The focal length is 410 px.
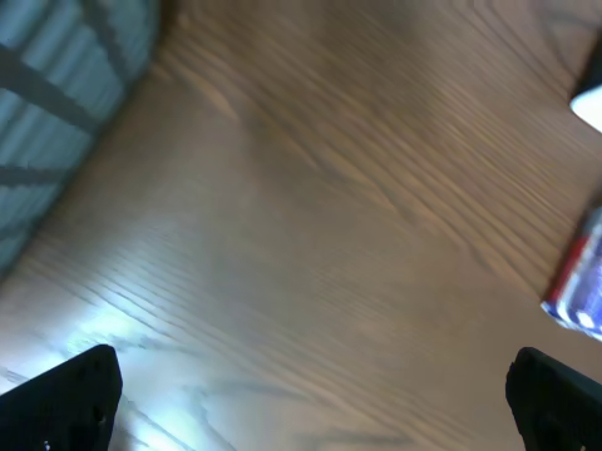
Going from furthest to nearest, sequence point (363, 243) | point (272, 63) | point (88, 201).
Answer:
point (363, 243)
point (272, 63)
point (88, 201)

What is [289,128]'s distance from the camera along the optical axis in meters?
0.342

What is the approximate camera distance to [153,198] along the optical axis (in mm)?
321

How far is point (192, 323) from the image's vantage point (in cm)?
33.2

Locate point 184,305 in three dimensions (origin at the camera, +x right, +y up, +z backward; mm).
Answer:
(-93, -64, -330)

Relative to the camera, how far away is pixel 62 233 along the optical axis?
12.11 inches

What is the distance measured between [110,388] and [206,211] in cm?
24.1

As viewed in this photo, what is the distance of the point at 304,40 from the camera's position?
1.120 ft

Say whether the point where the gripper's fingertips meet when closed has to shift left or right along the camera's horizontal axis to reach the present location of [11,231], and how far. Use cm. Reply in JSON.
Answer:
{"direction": "left", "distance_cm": 18.0}

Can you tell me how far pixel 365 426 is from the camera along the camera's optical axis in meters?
0.371

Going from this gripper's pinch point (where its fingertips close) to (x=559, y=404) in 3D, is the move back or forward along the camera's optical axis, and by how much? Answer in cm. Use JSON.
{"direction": "back", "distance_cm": 1.9}

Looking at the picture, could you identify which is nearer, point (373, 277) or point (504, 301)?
point (373, 277)

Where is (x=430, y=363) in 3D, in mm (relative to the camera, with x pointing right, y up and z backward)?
(124, -132, -384)

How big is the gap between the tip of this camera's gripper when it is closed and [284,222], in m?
0.254

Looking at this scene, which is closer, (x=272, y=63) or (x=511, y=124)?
(x=272, y=63)

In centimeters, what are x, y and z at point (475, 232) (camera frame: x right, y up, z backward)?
(16.9, -0.7, -38.8)

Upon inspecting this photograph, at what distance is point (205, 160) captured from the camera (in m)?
0.329

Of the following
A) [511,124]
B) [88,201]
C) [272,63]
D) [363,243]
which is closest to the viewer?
[88,201]

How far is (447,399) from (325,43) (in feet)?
1.143

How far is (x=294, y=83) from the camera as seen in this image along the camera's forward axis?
0.341 m

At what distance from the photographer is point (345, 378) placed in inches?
14.36

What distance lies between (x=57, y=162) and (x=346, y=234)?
22.3 centimetres

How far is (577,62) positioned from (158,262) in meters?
0.447

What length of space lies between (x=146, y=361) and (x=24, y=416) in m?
0.279

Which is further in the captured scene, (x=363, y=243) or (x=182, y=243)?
(x=363, y=243)

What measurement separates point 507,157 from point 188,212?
0.303 meters

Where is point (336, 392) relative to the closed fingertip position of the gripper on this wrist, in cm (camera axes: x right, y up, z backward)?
(3.1, -11.6, -26.8)
